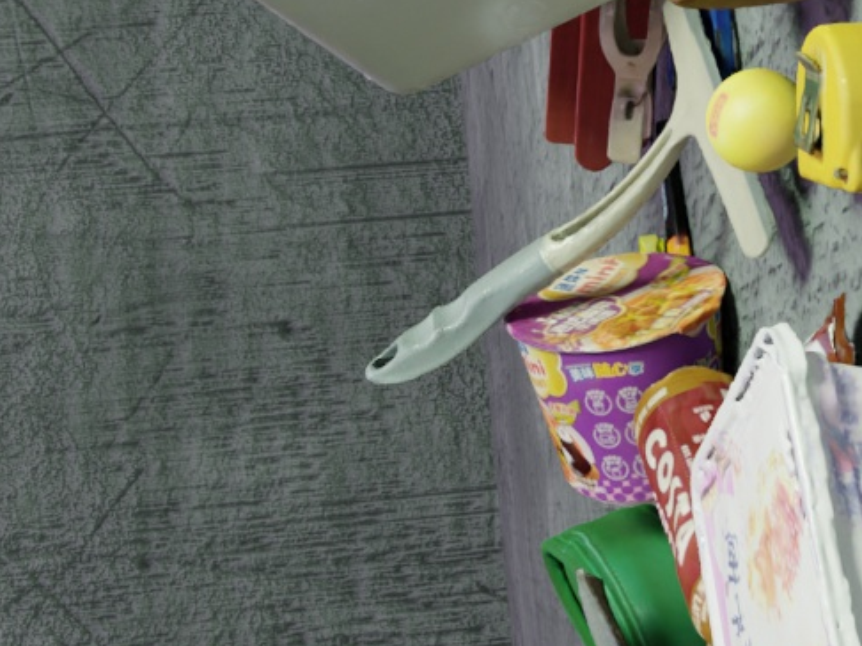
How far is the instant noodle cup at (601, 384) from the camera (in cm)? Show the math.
Endpoints: (620, 253), (619, 506)
True span ≈ 12.8 cm
Span in the image = √((620 - 619)² + (506 - 253)²) = 253 px
Focal length ≈ 1630 px
Distance from the camera = focal length · true span / span in the image = 1630 · 12.8 / 253 = 82.5 cm
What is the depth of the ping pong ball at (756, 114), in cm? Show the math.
Endpoints: (754, 67), (754, 173)
True span ≈ 4.1 cm
Span in the image = 173 - 67 = 106 px
Distance from the camera = focal length · true span / span in the image = 1630 · 4.1 / 106 = 63.0 cm
